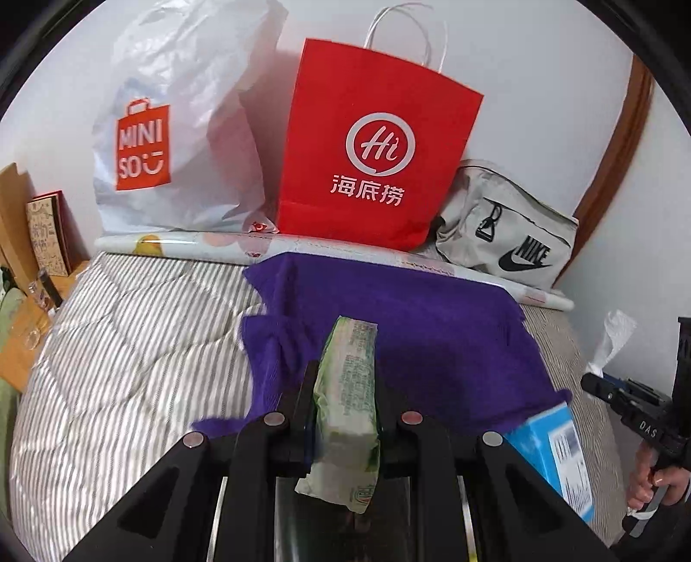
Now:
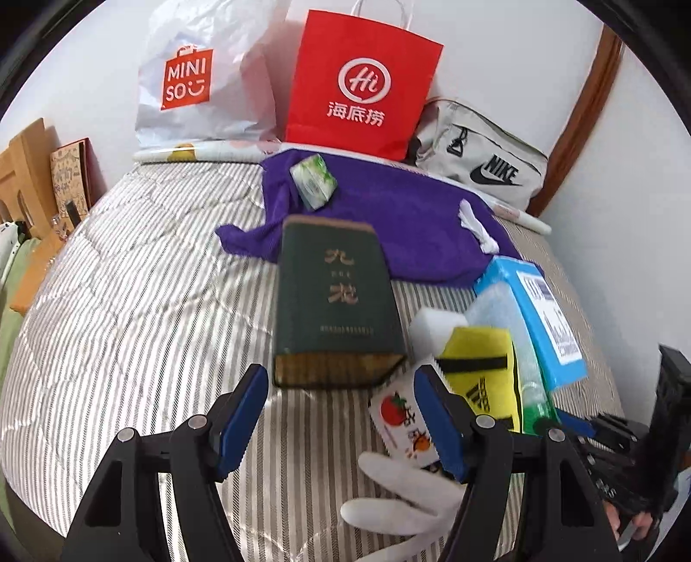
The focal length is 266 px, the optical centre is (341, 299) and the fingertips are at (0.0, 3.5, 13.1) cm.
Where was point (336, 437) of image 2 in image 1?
out of view
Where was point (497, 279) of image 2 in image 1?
[527, 447]
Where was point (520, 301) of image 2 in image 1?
[547, 474]
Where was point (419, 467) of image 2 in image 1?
out of view
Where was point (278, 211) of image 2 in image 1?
[267, 390]
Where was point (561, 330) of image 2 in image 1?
[579, 487]
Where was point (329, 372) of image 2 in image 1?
out of view
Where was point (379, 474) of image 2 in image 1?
out of view
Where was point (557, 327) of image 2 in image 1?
[575, 487]
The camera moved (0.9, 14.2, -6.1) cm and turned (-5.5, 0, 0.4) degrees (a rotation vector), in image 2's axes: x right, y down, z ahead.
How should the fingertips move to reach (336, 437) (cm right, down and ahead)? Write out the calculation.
Same point in image 1: out of view, so can't triangulate
Depth ≈ 16.8 cm
Right of the camera ≈ -0.3 cm
Down from the camera ≈ 9.7 cm
From the fingertips = (right, down, depth) − fingertips = (-0.3, 9.7, 16.8) − (0.0, 3.5, 13.1) = (-0.3, 6.2, 3.7) cm
If I closed now, would that point be between the fingertips? no
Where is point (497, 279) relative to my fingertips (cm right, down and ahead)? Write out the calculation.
Same point in image 1: (527, 447)
Lens distortion: too large to triangulate
Depth ≈ 25.1 cm
Right of the camera ≈ 16.9 cm
Down from the camera ≈ -2.2 cm
From the fingertips = (right, down, depth) − fingertips = (16.9, -2.2, 25.1) − (0.0, 3.5, 13.1) = (16.9, -5.7, 12.0) cm
If I closed now, would that point be between the fingertips? no
